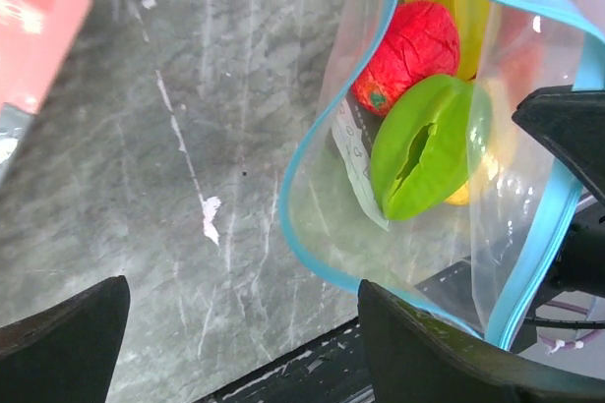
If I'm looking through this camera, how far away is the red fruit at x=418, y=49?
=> 9.7 inches.
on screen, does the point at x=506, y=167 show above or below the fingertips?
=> Above.
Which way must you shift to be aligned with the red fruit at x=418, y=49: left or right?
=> Right.
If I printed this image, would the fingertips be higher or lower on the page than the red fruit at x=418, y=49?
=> Lower.
